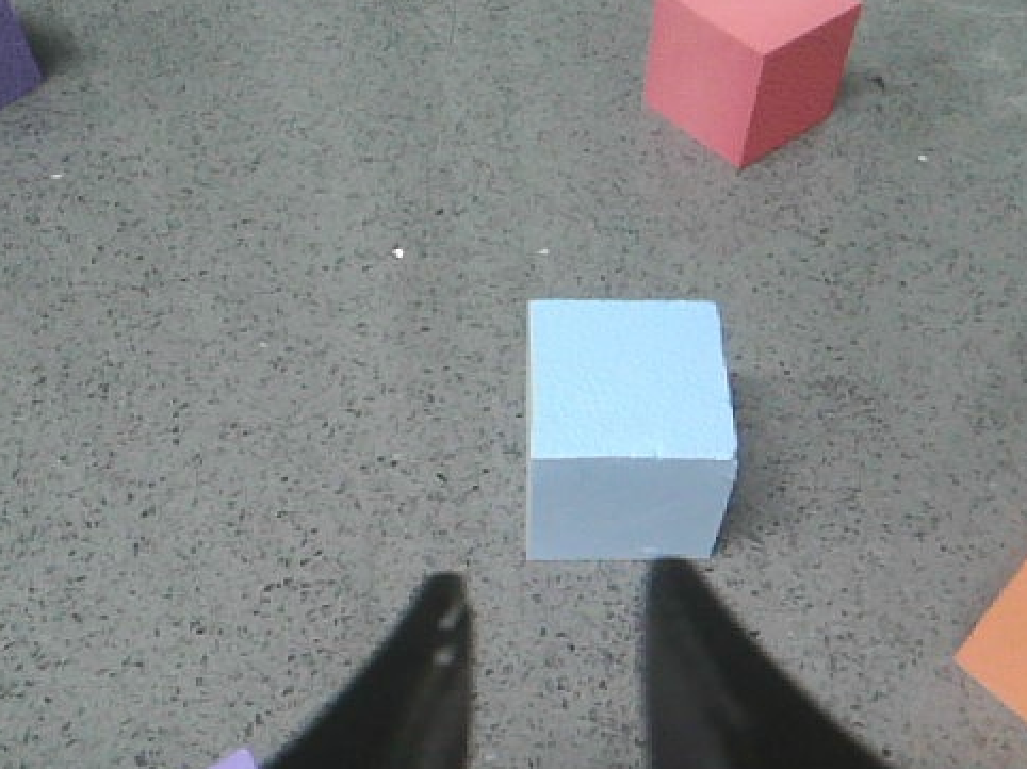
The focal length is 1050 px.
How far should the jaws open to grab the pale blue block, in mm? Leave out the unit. 58
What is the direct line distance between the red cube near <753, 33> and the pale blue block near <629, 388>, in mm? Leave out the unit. 187
